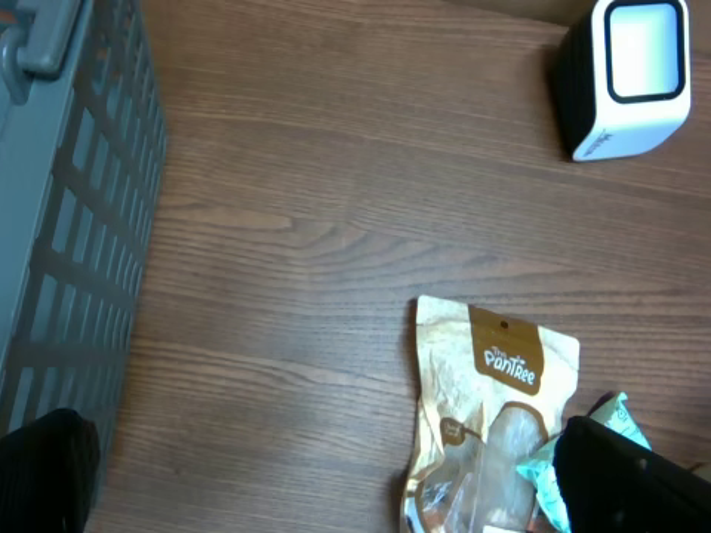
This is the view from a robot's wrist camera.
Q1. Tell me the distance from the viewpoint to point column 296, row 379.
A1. About 393 millimetres.

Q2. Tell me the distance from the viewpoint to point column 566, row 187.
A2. About 470 millimetres.

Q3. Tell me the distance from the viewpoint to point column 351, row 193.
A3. About 434 millimetres.

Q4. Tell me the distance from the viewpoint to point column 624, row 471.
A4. About 78 millimetres.

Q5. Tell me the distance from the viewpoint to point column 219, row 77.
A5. About 437 millimetres.

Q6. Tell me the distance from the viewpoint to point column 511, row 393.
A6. About 384 millimetres.

